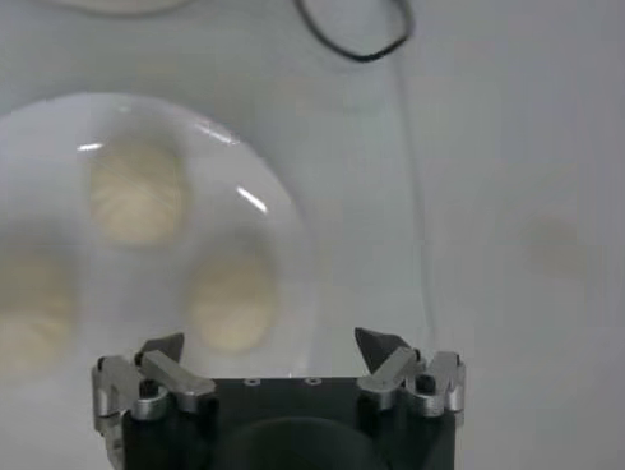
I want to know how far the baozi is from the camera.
Close to 0.338m.
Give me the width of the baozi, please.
roughly 0.076m
